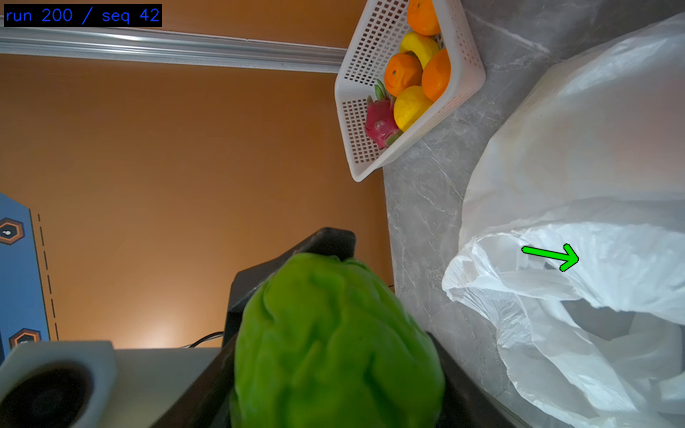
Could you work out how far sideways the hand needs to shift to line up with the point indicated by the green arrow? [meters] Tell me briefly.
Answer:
About 0.141 metres to the right.
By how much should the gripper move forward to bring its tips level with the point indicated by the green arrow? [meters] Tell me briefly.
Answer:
Looks like 0.048 metres.
